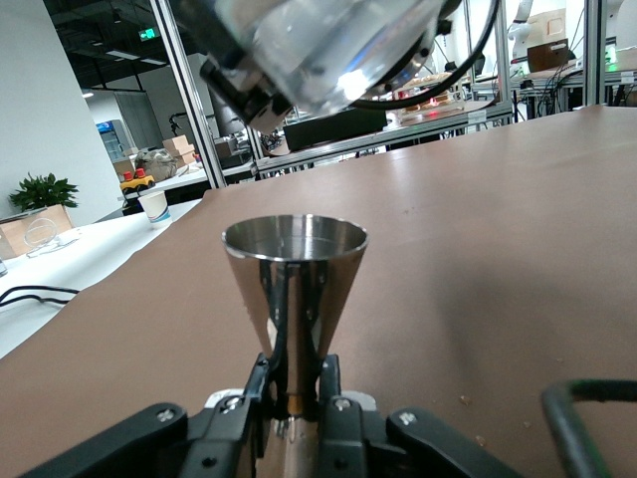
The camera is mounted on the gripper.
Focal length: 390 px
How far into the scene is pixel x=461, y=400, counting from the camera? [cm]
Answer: 24.7cm
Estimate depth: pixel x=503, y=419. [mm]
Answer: 226mm
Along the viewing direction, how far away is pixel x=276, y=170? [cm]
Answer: 179.7cm
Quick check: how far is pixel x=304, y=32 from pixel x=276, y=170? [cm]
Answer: 162.3cm
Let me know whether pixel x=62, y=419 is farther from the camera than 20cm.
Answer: Yep
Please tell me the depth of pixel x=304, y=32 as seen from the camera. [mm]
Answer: 202mm
